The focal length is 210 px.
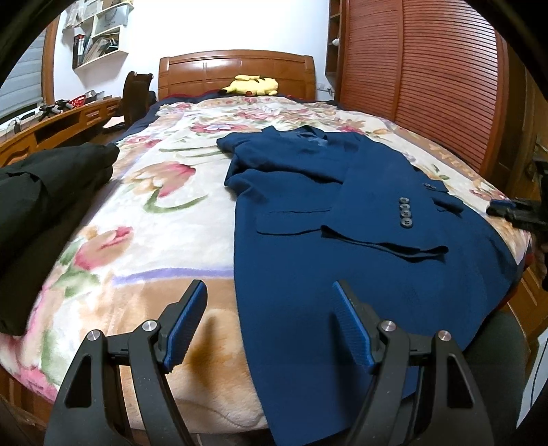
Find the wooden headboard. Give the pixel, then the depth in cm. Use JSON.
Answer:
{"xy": [236, 68], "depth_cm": 140.9}

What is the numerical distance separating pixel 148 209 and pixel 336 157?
1.170ft

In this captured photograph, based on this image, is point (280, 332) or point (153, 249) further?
point (153, 249)

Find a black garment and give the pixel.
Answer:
(41, 206)

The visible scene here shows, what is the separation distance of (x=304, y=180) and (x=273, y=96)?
1495 millimetres

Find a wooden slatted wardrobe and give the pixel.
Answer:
(427, 85)

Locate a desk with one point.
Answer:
(51, 130)

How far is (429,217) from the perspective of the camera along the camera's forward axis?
0.613 ft

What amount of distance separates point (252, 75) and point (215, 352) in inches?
77.08

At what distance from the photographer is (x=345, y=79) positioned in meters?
1.343

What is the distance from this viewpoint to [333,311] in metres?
0.129

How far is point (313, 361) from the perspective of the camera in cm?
10.3

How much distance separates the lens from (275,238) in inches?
7.86

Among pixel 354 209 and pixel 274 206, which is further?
pixel 274 206

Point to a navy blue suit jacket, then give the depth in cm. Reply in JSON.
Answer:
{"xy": [341, 240], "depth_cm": 19.0}

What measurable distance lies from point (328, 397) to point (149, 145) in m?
0.671

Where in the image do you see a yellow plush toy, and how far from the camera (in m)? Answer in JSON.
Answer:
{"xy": [250, 85], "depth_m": 1.380}

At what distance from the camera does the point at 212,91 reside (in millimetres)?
1339

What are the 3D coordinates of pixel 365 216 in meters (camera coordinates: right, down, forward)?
(0.101, -0.014, 0.207)

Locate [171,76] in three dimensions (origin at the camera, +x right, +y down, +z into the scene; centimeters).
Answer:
(-82.5, -129.6, 130.0)

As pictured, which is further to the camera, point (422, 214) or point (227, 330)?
point (422, 214)

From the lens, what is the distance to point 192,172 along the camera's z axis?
35.0 cm

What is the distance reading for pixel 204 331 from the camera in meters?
0.121
